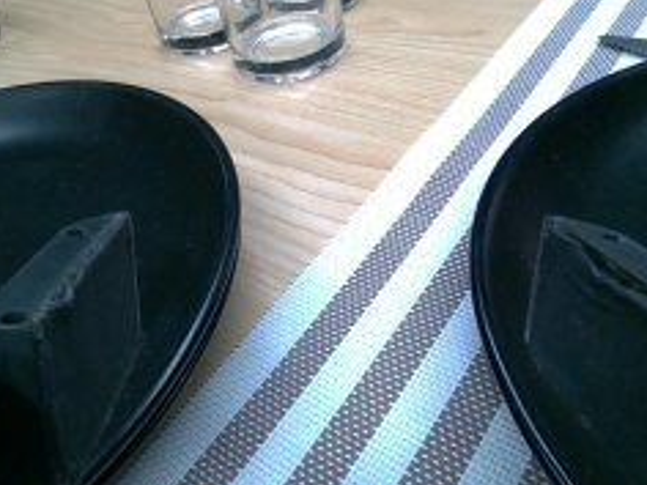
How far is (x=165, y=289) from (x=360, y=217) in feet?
0.243

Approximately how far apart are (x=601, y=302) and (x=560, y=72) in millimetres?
199

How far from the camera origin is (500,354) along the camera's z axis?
127mm

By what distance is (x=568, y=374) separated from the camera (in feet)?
0.299

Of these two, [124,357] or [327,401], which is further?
[327,401]

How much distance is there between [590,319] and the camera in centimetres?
8.5

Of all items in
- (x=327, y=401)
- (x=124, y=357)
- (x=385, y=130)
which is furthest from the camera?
(x=385, y=130)

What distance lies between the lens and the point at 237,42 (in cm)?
27.8

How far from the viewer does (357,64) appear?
0.286 metres

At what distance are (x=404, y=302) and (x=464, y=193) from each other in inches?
2.08

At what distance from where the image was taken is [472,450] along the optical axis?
144 mm

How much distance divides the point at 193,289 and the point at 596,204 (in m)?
0.119

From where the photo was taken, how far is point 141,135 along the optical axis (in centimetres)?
21.6

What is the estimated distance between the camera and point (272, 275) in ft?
0.636

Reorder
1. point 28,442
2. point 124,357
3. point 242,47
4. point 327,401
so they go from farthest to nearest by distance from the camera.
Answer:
point 242,47 > point 327,401 > point 124,357 > point 28,442

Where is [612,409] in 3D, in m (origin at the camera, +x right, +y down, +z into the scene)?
(0.038, 0.022, 0.082)

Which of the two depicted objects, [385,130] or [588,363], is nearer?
[588,363]

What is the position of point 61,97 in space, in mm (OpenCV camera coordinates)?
(-107, -59, 235)

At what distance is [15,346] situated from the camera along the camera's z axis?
0.067 m

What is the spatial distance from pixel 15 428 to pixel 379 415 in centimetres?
10.1

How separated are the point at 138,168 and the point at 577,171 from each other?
5.75 inches

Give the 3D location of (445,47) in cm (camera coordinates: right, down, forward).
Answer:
(5.7, -9.2, 28.5)
